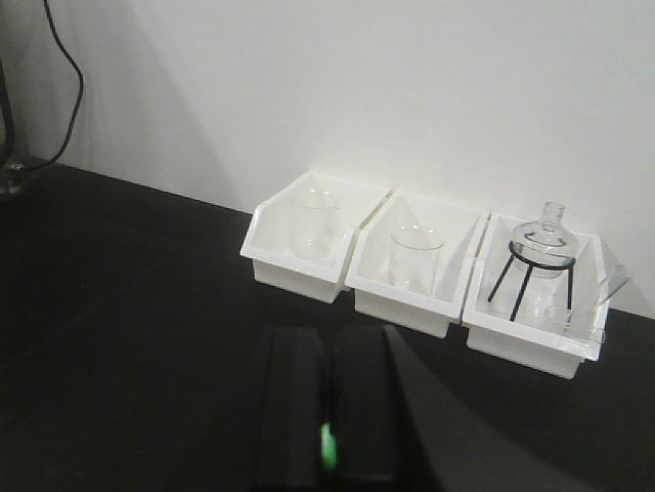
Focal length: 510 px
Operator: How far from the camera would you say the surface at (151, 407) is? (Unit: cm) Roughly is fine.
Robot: 53
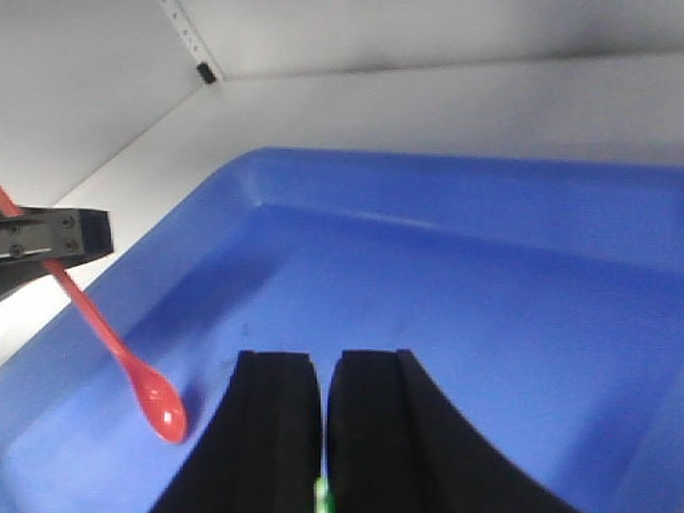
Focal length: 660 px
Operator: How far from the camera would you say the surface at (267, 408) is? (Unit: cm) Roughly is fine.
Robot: 10
